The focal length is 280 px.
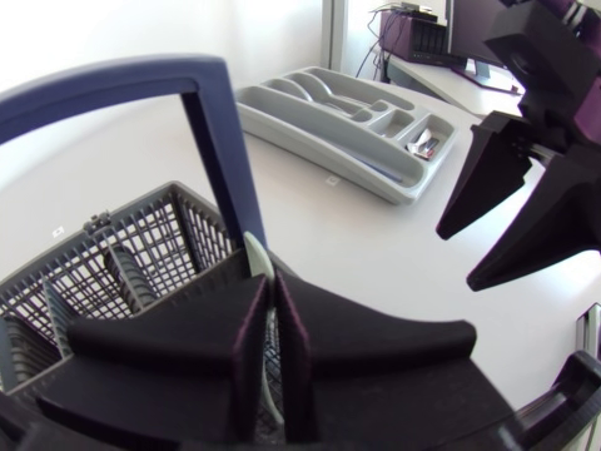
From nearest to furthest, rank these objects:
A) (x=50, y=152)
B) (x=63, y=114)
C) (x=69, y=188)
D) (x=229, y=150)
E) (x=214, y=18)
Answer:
(x=63, y=114), (x=229, y=150), (x=69, y=188), (x=50, y=152), (x=214, y=18)

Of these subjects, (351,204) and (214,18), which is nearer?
(351,204)

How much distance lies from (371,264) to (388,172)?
0.541 ft

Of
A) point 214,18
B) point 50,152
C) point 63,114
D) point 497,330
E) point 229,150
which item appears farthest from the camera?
point 214,18

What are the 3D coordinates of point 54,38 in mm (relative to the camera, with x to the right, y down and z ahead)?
(-461, -352, 292)

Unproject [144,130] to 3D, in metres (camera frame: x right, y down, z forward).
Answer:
(-0.296, -0.179, 0.461)

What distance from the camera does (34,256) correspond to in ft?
0.790

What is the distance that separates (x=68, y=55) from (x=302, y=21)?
2.657 feet

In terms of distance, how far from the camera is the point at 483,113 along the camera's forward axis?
0.638 m

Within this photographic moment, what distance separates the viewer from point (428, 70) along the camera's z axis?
0.913 m

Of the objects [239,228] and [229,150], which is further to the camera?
[239,228]

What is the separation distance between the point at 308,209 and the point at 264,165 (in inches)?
4.10

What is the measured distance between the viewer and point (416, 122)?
1.414 feet

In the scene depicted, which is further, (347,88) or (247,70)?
(247,70)

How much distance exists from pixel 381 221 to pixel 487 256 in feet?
0.673

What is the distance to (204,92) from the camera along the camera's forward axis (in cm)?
6.6

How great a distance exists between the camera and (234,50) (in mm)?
695

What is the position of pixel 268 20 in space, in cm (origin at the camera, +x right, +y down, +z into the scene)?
(-8.6, -64.8, 72.8)

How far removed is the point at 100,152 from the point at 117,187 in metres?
0.146

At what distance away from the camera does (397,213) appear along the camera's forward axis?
328 millimetres

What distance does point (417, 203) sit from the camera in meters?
0.343

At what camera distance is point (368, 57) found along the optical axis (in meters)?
1.166

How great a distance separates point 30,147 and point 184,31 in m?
0.456
